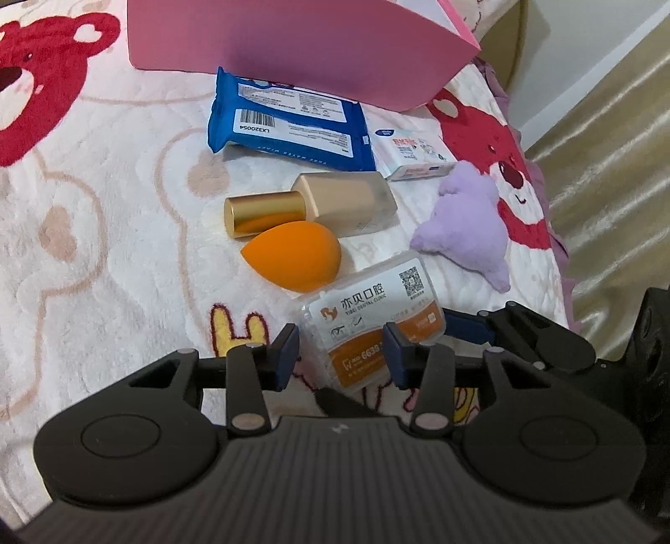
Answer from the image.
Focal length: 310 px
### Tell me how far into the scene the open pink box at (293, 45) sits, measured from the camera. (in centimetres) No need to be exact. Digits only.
20

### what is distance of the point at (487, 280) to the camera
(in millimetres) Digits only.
250

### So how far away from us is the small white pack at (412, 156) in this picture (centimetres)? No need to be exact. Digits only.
25

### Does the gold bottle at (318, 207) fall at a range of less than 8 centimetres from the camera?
no

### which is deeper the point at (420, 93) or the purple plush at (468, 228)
point at (420, 93)

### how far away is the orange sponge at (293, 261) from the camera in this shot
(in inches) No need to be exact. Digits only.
6

